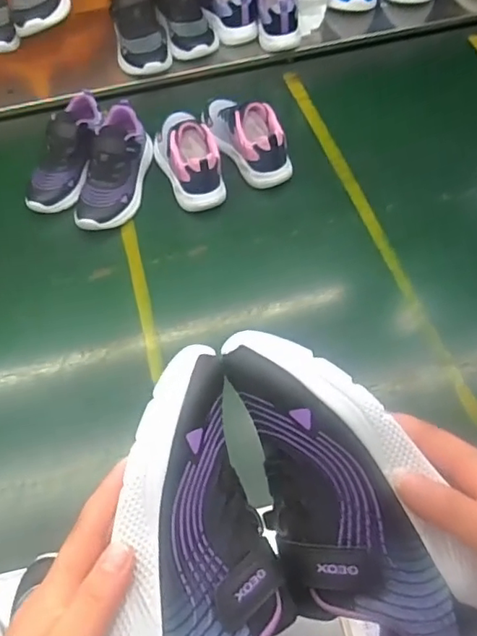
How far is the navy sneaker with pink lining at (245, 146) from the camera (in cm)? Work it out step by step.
Edges: (222, 98), (271, 188)
True size across the view ~ 15.7 cm
Apparent size = sqrt((271 - 222)**2 + (188 - 98)**2) = 102 px
Focal length ~ 570 px
Distance = focal length * true size / apparent size = 570 * 15.7 / 102 = 87.7 cm
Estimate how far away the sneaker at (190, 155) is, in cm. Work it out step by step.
Edges: (169, 115), (216, 207)
True size across the view ~ 15.6 cm
Apparent size = sqrt((216 - 169)**2 + (207 - 115)**2) = 103 px
Distance = focal length * true size / apparent size = 570 * 15.6 / 103 = 86.3 cm
